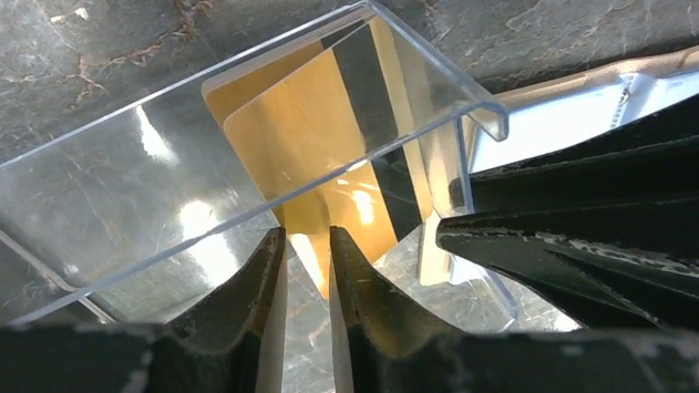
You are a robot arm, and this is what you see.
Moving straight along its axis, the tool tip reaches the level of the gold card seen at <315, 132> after 18 mm.
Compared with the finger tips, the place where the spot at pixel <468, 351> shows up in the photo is lower.
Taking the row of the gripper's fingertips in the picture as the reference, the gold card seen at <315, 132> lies above it.
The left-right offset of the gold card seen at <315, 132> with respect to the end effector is 2 mm to the right.
